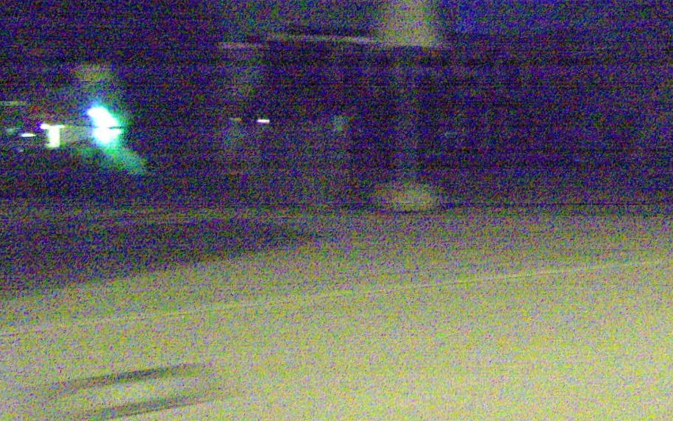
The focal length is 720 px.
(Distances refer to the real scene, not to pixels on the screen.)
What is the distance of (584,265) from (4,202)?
42.6 ft

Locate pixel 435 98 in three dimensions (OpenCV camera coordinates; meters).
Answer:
(6.10, -6.55, 43.36)

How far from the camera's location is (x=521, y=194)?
788 inches

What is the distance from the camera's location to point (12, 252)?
33.8 feet

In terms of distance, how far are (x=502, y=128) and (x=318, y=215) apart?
3349cm

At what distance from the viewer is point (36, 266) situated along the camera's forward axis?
8987mm

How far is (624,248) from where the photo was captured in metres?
9.43

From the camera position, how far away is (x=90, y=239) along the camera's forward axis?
1112 centimetres

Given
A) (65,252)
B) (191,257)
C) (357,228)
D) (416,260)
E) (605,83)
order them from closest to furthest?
(416,260)
(191,257)
(65,252)
(357,228)
(605,83)

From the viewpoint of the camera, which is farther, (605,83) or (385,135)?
(385,135)

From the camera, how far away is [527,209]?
15.0 m

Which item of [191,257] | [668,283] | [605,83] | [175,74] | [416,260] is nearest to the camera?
[668,283]

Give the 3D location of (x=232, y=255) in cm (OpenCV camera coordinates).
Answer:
(-128, 52, 945)

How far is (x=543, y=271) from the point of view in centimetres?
791

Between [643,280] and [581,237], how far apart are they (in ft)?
10.6

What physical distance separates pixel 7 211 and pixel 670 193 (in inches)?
644

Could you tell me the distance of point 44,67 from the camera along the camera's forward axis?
22.4 meters

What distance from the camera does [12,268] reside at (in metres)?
9.04

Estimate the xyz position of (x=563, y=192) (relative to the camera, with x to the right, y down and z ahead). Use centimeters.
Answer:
(662, -48, 2056)

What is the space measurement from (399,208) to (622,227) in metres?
4.98

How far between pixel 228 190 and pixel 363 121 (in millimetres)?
23248

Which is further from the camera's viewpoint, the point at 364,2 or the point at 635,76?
the point at 364,2

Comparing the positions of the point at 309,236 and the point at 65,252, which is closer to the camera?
the point at 65,252
